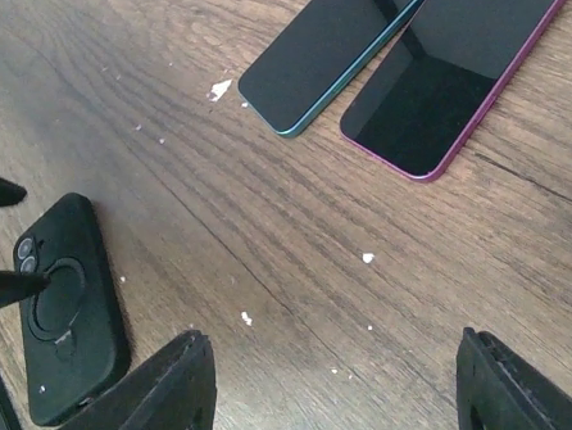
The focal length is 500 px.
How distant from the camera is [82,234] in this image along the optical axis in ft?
1.195

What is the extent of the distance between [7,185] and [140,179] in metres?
0.086

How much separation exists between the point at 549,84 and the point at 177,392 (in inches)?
9.28

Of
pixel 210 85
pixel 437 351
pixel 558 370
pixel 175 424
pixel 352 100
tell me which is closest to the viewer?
pixel 175 424

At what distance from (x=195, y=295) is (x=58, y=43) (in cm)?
34.5

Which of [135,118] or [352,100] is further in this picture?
[135,118]

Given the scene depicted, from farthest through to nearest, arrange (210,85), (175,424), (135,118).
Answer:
(135,118) → (210,85) → (175,424)

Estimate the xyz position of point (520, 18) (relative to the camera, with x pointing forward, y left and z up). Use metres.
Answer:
(0.246, -0.123, 0.103)

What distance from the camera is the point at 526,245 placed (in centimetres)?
21.9

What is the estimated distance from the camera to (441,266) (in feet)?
0.777

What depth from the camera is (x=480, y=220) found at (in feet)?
0.767

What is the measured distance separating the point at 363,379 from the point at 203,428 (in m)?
0.162

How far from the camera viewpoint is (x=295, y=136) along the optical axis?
31.0cm

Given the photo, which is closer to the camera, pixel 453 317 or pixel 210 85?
pixel 453 317

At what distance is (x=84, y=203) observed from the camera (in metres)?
0.379

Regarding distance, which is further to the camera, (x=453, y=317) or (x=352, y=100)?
(x=352, y=100)

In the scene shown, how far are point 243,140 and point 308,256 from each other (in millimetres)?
99

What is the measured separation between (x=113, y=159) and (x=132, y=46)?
4.42 inches

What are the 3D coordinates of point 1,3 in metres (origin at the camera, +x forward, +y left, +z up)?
(0.617, 0.344, 0.258)

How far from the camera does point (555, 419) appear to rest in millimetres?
60

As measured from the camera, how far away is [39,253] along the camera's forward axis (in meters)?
0.382

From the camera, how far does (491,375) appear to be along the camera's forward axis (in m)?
0.074

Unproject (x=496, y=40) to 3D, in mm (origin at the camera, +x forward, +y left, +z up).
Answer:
(249, -111, 92)
